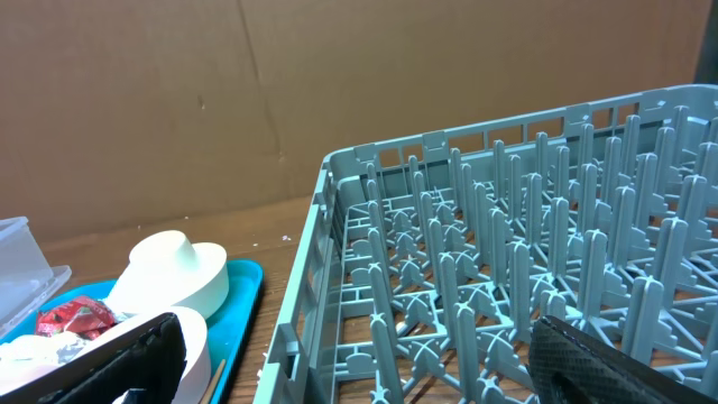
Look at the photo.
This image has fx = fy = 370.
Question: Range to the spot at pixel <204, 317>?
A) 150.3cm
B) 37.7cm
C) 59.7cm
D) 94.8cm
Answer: B

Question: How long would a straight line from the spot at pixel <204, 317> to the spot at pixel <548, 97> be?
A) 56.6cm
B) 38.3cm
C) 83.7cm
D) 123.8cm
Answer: A

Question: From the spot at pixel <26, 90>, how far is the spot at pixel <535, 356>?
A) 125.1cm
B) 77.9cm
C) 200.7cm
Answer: B

